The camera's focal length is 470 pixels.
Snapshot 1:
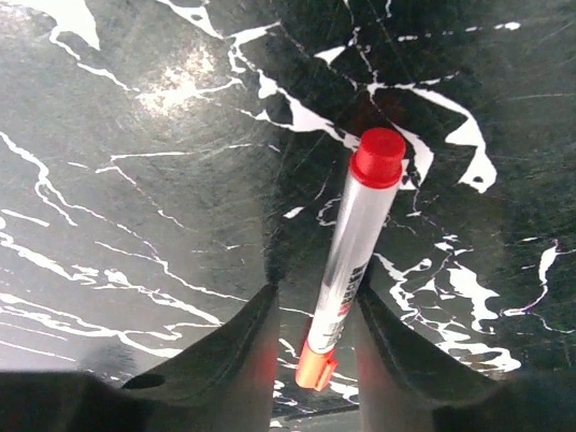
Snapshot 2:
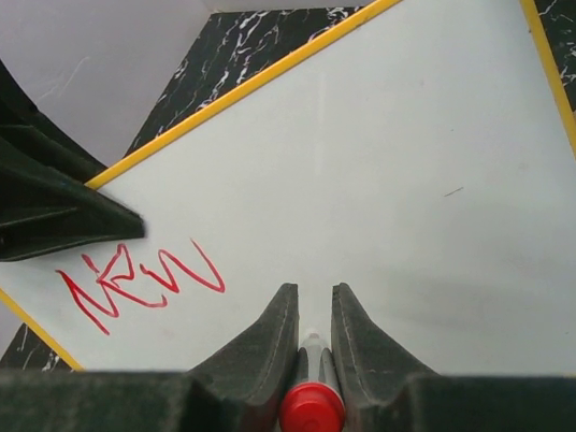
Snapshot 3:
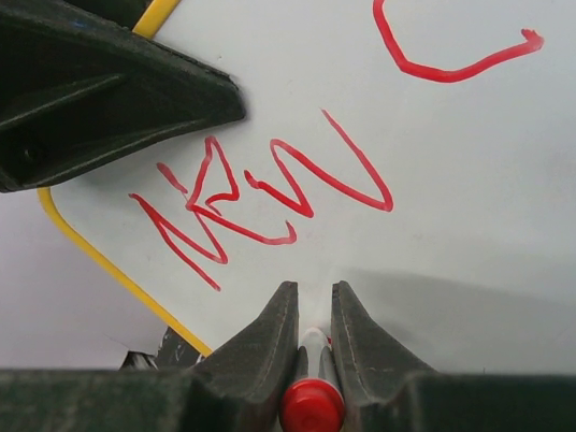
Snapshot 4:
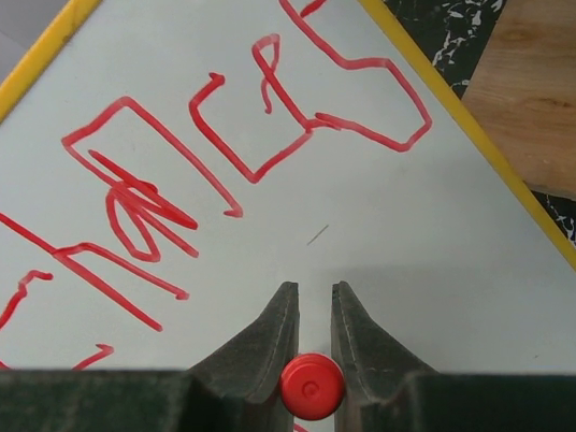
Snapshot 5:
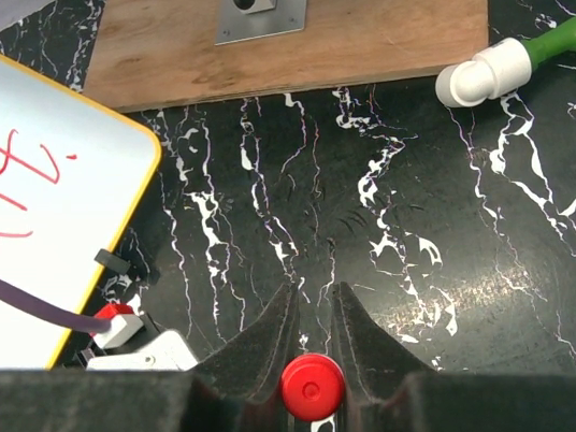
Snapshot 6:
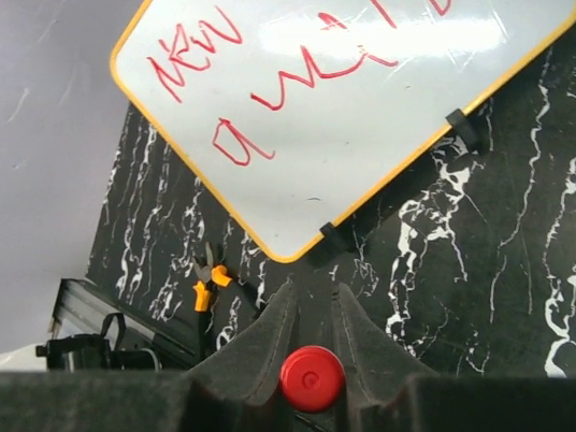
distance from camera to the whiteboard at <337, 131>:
41.5 centimeters
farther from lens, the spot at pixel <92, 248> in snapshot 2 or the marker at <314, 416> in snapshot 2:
the spot at pixel <92, 248> in snapshot 2
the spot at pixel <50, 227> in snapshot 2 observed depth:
26.2 centimeters
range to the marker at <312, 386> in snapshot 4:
8.7 centimeters
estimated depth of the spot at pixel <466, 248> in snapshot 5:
34.6 centimeters
